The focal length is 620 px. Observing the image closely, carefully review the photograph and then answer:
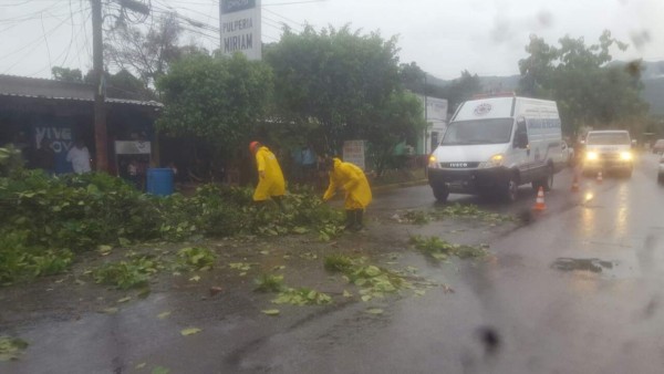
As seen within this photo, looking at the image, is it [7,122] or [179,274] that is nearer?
[179,274]

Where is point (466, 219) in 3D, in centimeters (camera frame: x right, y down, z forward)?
(280, 68, 1284)

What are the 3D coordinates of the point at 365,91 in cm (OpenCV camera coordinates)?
(106, -301, 1934)

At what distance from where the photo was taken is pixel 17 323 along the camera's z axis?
19.6 ft

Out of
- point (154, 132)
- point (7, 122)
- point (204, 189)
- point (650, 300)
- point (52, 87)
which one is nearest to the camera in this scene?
point (650, 300)

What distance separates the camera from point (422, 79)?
42125 mm

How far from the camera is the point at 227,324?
18.8ft

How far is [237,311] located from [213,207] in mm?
4720

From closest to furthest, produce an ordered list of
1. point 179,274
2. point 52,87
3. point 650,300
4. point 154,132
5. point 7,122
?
point 650,300
point 179,274
point 7,122
point 154,132
point 52,87

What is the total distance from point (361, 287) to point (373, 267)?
70 cm

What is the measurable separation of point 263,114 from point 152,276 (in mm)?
10251

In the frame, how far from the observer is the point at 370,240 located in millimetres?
10211

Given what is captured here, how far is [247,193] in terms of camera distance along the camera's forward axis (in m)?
11.7

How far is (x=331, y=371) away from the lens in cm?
460

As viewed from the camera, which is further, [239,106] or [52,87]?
[52,87]

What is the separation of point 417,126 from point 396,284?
1557 centimetres

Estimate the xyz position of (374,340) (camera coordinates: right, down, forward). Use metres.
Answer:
(0.36, 1.31, 5.26)

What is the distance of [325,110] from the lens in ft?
62.5

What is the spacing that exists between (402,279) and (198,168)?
1356 cm

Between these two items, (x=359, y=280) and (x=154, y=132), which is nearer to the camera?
(x=359, y=280)

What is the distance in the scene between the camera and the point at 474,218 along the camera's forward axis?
1295 centimetres

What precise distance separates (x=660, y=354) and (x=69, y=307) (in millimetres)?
5614

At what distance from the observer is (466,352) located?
4.96 m
